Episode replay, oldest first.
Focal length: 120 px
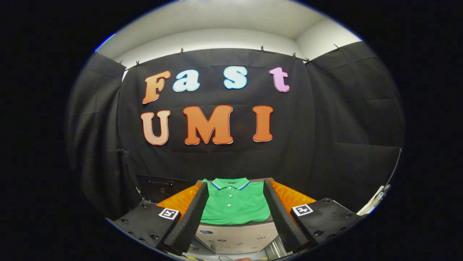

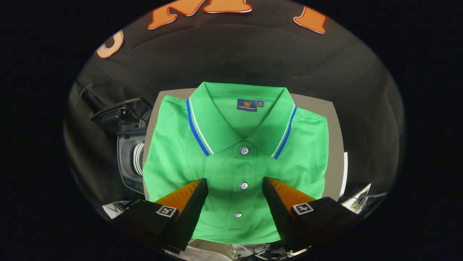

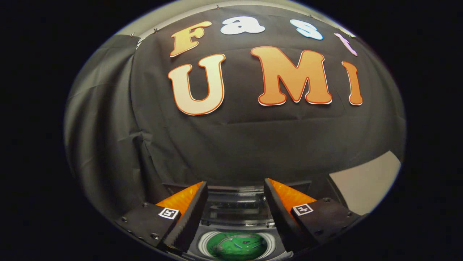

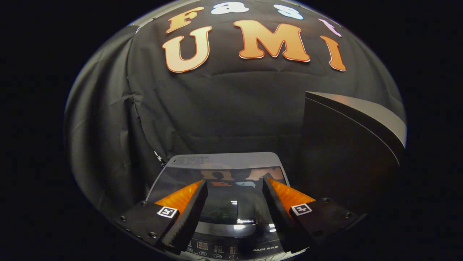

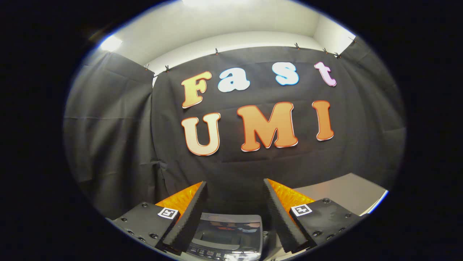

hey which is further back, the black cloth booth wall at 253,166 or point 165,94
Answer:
Point 165,94
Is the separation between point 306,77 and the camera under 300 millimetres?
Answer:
Nope
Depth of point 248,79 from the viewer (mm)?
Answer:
762 millimetres
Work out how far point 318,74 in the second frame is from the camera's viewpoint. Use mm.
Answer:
473 millimetres
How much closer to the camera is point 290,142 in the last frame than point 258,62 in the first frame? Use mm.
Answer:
226 millimetres
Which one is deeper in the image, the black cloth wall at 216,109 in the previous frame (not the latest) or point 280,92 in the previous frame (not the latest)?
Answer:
The black cloth wall at 216,109 in the previous frame (not the latest)
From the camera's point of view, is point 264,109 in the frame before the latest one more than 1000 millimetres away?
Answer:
Nope
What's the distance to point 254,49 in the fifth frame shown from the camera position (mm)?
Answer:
791 millimetres
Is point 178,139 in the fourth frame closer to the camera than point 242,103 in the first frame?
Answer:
Yep
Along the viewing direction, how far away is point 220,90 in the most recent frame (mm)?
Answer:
789 millimetres
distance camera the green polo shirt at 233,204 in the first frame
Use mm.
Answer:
315 millimetres
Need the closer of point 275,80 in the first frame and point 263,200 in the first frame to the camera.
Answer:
Point 263,200 in the first frame
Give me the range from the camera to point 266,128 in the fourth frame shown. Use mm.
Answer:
607 millimetres
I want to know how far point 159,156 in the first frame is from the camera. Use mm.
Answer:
854 millimetres
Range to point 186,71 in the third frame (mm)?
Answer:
463 millimetres
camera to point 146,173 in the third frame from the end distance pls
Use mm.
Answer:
511 millimetres
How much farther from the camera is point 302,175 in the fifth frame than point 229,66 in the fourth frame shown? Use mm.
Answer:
179 millimetres
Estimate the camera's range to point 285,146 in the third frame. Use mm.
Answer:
508 millimetres
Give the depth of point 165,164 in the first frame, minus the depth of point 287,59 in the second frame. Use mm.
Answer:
441 millimetres
